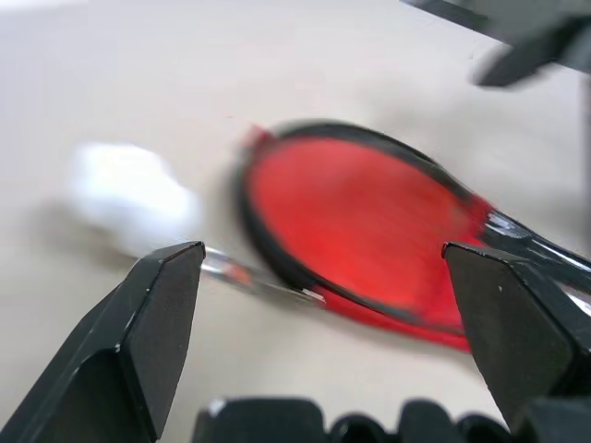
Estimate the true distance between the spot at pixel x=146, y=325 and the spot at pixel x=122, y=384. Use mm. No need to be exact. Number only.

10

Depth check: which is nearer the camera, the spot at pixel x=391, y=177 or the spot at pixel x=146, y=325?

spot at pixel x=146, y=325

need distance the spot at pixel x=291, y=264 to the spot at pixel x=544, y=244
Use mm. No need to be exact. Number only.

184

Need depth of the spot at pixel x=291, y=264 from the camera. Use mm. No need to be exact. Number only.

190

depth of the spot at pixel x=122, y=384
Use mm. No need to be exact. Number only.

61

